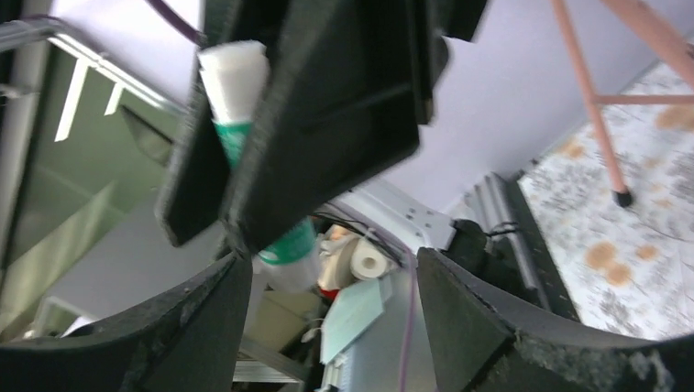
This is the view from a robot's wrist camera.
The spot at (383,322) has a depth from the camera of 87.3cm.
The spot at (491,260) sits 58.7cm from the camera.
Judging by eye, the spot at (23,291) is 382.0cm from the camera.
Judging by eye, the spot at (533,61) is 72.6cm from the camera.
The segment joining the spot at (533,61) and the spot at (658,349) has a length of 79.2cm.
Judging by eye, the spot at (658,349) is 4.1cm from the camera.
The spot at (336,381) appears at a camera distance of 89.5cm.
The direct distance between the spot at (23,291) and the spot at (415,295) works out to 458.7cm.
